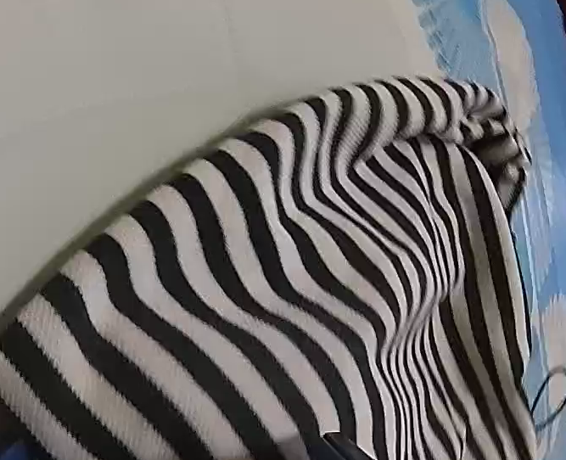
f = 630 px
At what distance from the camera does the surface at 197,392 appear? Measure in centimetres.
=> 15.9 centimetres
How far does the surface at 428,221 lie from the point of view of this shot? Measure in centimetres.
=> 26.6 centimetres
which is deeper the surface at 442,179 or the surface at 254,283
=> the surface at 442,179
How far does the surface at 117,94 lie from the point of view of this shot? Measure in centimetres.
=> 18.4 centimetres
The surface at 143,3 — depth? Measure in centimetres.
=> 19.5 centimetres
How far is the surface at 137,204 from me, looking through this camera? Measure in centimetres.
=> 18.7 centimetres
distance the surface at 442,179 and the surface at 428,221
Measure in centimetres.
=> 2.8 centimetres
